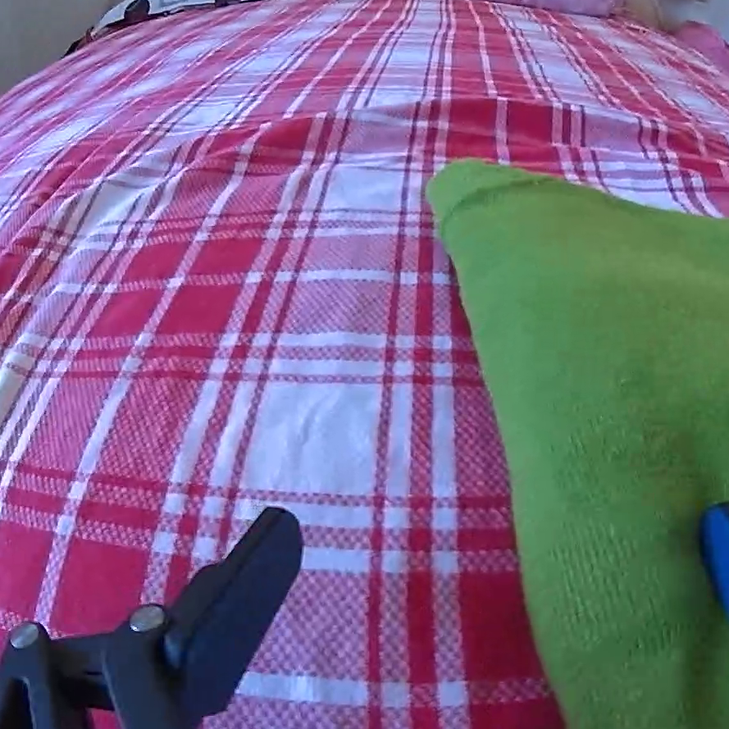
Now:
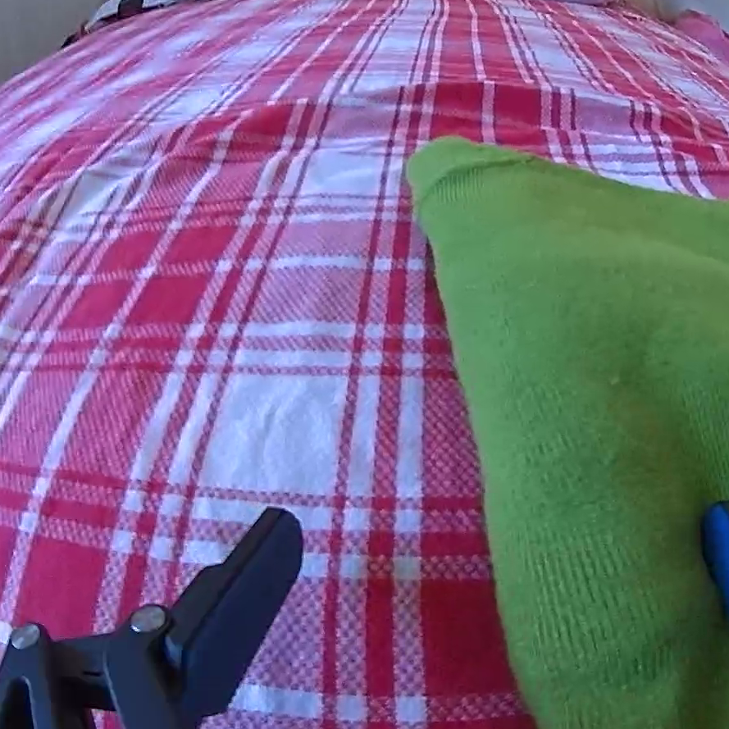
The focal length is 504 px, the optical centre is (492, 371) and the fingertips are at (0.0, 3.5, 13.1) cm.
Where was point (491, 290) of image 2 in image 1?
[514, 305]
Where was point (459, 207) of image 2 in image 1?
[481, 226]
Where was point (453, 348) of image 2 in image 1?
[479, 359]
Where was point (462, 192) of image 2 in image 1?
[484, 212]
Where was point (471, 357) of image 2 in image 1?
[496, 367]
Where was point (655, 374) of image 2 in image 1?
[665, 385]
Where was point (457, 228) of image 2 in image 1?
[479, 246]
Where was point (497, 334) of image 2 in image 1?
[520, 346]
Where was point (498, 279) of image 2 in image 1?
[519, 294]
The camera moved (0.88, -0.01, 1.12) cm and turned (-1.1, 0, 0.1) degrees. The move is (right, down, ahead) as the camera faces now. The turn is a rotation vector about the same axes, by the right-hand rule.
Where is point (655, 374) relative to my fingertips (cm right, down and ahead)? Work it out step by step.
Match in image 1: (665, 385)
Lens distortion: too large to triangulate
Depth ≈ 12.3 cm
Right of the camera = (x − centre x) × depth / focal length = (655 − 492) × 12.3 / 504 = 4.0 cm
Down from the camera = (y − centre y) × depth / focal length = (374 − 371) × 12.3 / 504 = 0.1 cm
From the fingertips = (right, down, depth) − fingertips = (4.0, 0.1, 12.3) − (0.0, 3.5, 13.1) = (4.0, -3.4, -0.8) cm
Would closing now pinch that exact spot? no
